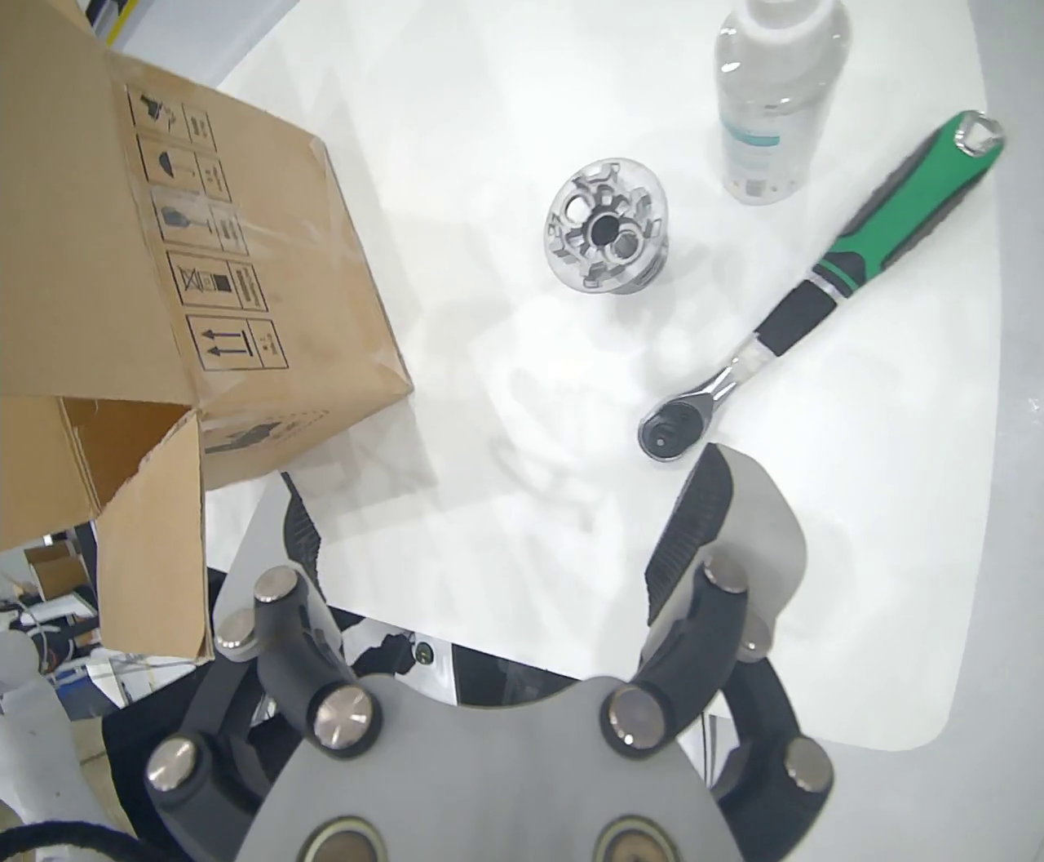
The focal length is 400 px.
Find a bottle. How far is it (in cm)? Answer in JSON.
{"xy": [780, 55], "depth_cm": 9.5}
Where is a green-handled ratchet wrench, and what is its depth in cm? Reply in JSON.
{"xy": [875, 246], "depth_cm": 15.2}
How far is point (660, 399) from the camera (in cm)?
23.3
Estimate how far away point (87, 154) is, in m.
0.176
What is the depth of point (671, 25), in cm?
19.0
